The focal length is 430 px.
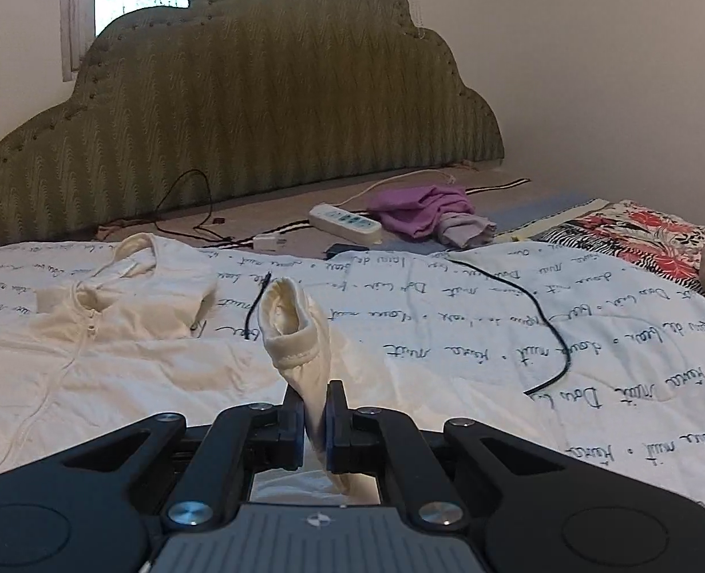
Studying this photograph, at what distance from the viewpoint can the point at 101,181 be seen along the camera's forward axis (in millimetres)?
861

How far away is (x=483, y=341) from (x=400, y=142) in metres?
1.186

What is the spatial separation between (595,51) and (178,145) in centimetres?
163.5

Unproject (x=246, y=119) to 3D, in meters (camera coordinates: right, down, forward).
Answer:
(-0.275, -0.447, 1.059)

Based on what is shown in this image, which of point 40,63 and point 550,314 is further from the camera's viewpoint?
point 40,63

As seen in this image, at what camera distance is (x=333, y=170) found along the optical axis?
1.303 meters

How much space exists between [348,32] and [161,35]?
1.913ft

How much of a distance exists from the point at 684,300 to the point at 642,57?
1488 mm

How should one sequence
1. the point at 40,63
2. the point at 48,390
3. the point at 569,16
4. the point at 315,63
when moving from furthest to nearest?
the point at 569,16, the point at 315,63, the point at 40,63, the point at 48,390

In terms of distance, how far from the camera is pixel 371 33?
1.220 metres

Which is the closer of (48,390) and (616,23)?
(48,390)

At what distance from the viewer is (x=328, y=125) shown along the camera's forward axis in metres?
1.233

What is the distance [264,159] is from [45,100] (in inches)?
24.37

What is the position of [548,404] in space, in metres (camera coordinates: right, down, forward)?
(0.159, 0.094, 0.310)

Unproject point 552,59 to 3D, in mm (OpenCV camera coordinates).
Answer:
(893, -984, 1536)

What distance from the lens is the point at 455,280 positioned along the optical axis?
532 mm

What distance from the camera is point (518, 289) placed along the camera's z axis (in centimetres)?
50.0

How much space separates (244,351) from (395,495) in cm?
28.7

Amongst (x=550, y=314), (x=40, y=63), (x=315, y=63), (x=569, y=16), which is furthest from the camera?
(x=569, y=16)

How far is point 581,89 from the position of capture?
58.64 inches

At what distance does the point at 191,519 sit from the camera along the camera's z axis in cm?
5.3

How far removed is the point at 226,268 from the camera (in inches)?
21.88

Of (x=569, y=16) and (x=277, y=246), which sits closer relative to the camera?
(x=277, y=246)
